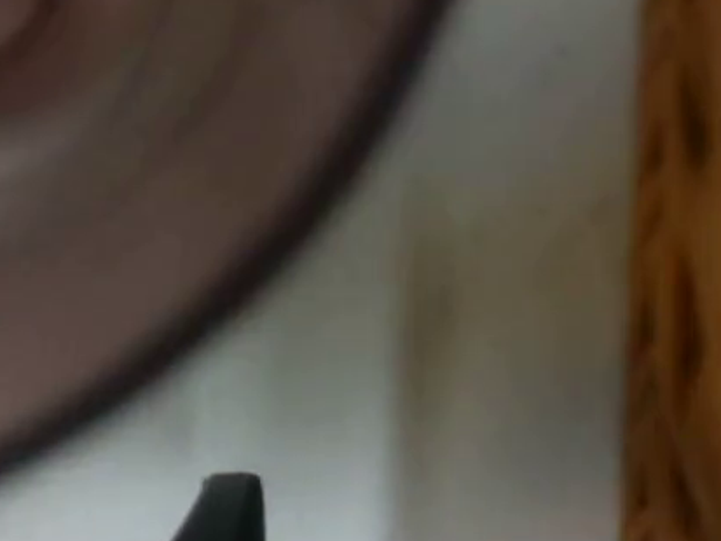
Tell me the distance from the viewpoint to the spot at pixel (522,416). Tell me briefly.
Close to 15.4 cm.
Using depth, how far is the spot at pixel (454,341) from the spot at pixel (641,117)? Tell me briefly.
The distance is about 4.1 cm.
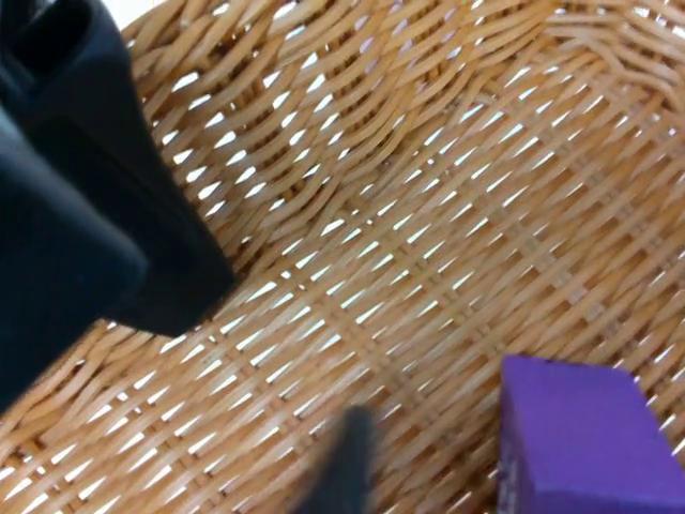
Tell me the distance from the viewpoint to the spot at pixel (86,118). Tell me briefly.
Close to 12.4 cm.
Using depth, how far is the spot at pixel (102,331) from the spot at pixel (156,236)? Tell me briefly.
The distance is about 5.7 cm.
